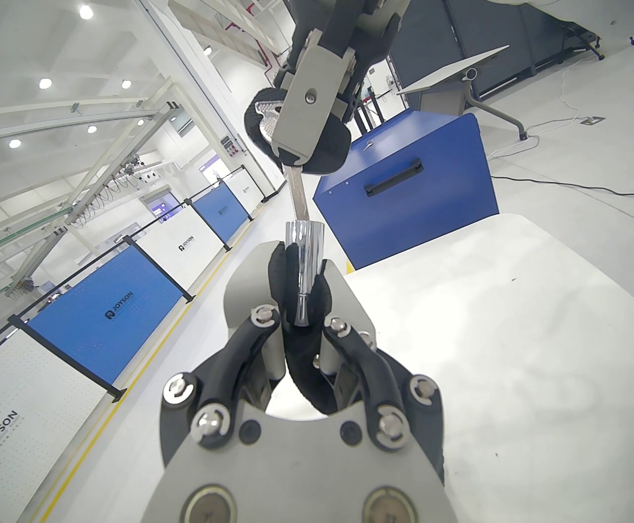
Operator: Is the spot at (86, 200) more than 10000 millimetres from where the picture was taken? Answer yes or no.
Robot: no
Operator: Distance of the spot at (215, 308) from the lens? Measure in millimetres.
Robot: 2651 millimetres
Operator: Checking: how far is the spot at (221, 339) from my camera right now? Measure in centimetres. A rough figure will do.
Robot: 202 centimetres
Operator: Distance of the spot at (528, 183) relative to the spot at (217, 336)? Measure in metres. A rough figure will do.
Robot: 2.59 metres
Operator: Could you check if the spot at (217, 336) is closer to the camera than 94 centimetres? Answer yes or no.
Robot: no
